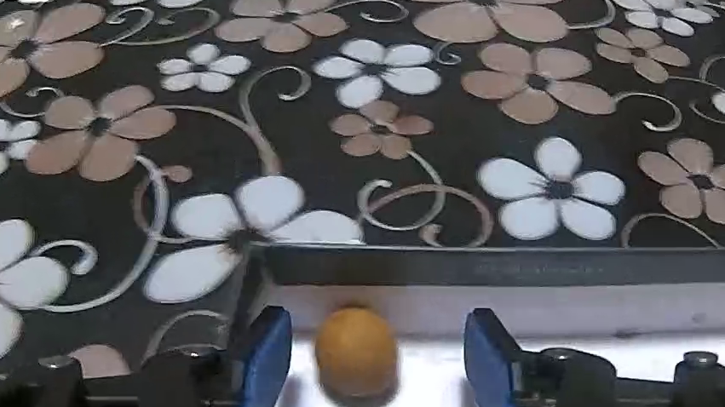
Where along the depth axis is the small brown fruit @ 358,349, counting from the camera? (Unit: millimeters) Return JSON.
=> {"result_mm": 170}
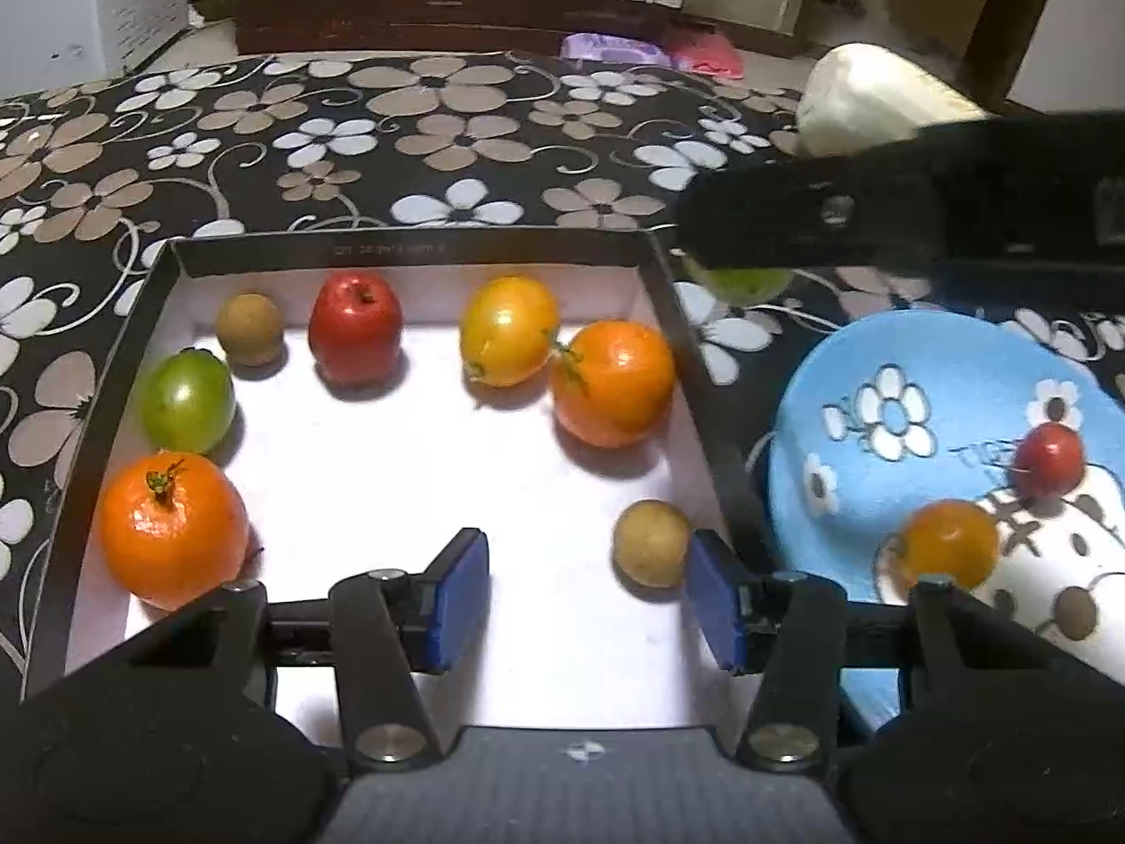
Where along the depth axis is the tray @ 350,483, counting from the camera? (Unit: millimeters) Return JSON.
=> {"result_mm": 191}
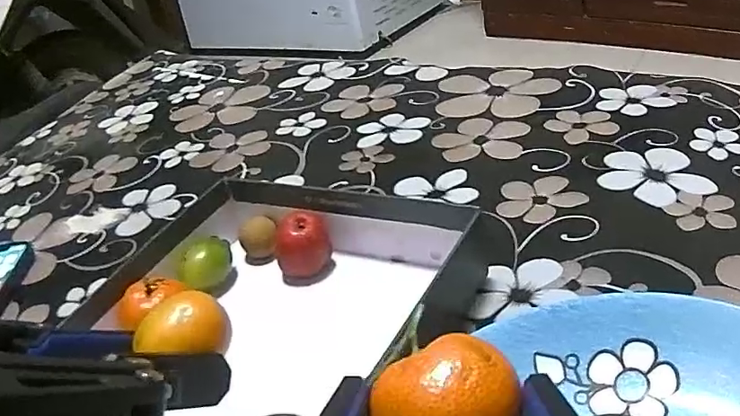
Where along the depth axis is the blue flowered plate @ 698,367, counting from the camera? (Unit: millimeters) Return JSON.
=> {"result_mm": 261}
